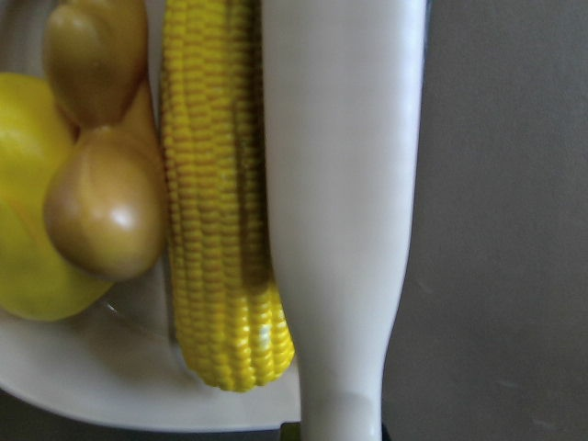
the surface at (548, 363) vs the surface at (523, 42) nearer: the surface at (523, 42)
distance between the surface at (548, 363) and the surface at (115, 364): 21 cm
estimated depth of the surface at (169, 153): 14 cm
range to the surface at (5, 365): 17 cm
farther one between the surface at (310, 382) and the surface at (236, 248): the surface at (236, 248)
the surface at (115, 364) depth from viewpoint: 20 cm
